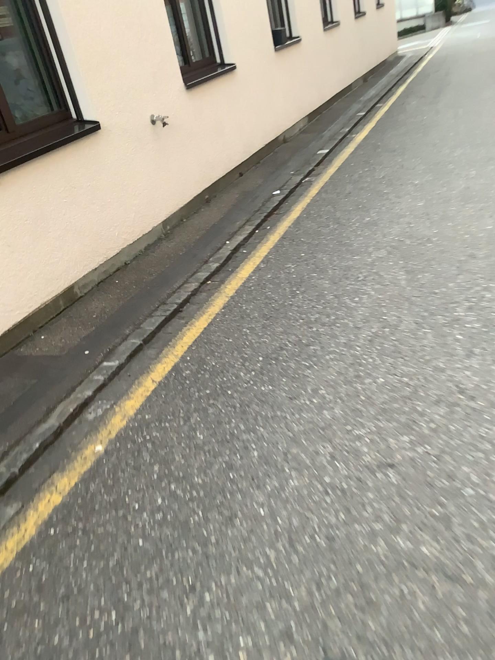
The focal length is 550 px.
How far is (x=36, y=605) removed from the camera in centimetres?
163

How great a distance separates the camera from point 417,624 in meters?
1.34

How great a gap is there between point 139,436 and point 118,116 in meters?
2.67

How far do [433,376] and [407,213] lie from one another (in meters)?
2.04

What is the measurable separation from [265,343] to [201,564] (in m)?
1.29

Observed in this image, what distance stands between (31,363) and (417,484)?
2.09m

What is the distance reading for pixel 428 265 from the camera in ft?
10.2

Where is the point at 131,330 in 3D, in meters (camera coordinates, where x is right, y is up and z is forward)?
(-0.65, -0.04, 3.12)

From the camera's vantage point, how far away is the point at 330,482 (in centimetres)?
181

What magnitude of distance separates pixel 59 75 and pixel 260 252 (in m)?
1.75

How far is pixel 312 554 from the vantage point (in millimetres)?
1584

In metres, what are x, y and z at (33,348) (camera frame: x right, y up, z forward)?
(-1.20, -0.14, 3.08)

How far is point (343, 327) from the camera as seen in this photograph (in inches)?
106

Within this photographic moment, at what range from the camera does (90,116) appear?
3.72 meters

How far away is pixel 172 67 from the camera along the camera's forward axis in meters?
4.61

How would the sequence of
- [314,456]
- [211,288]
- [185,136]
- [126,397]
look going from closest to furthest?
[314,456], [126,397], [211,288], [185,136]

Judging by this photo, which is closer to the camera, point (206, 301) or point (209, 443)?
point (209, 443)

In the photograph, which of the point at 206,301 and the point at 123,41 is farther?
the point at 123,41

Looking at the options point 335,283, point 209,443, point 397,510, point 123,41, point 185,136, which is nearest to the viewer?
point 397,510

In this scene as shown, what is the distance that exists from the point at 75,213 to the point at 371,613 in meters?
2.98

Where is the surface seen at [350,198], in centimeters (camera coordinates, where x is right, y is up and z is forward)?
(86, 103, 452)

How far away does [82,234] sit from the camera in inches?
143
